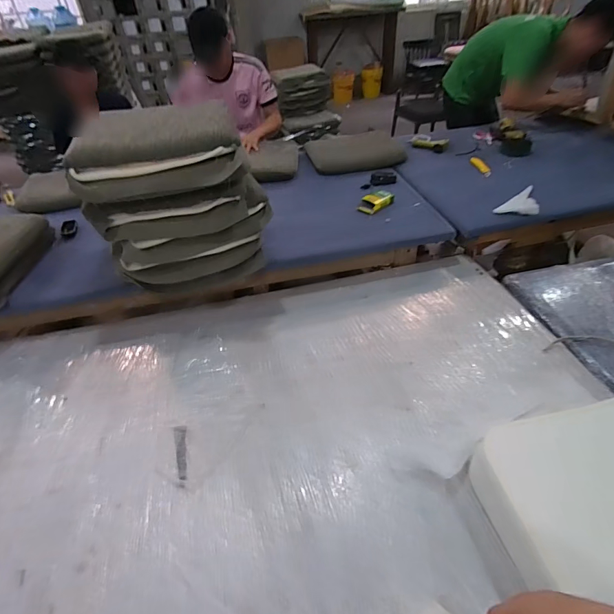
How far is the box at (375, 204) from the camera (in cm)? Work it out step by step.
Edge pixels: (358, 210), (391, 193)
Actual size ~ 14.6 cm
Size in the image = sqrt((391 - 358)**2 + (210 - 193)**2) = 37 px
Focal length ~ 390 px
Depth = focal length * actual size / size in the image = 390 * 14.6 / 37 = 153.9 cm
